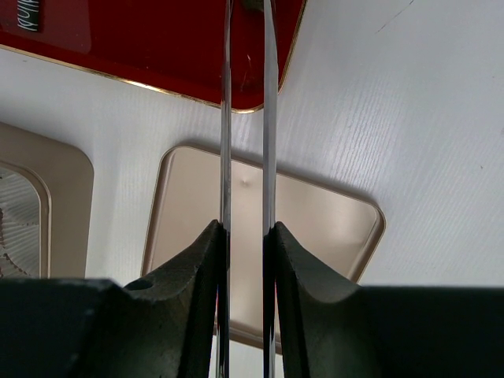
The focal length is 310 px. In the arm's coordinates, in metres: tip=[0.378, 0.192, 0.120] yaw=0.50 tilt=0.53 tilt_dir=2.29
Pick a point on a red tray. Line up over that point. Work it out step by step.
Red tray: at (161, 45)
Going straight down, the gripper lands at: (266, 166)
Gap right in the image ≈ -0.075 m
Gap up in the image ≈ 0.088 m
Image right, in the arm's axes = (cos(yaw), sin(yaw)) = (cos(0.50), sin(0.50)) = (0.878, 0.479)
Image up, in the arm's axes = (-sin(yaw), cos(yaw)) = (-0.479, 0.878)
Move = gap right × image right + gap up × image up = -0.075 × (0.878, 0.479) + 0.088 × (-0.479, 0.878) = (-0.108, 0.041) m
Target = tip + move = (0.378, 0.192) + (-0.108, 0.041) = (0.270, 0.233) m
Length of the move = √((-0.108)² + 0.041²) = 0.116 m
Lined up already (within 0.02 m)? 0.116 ≥ 0.02, so no
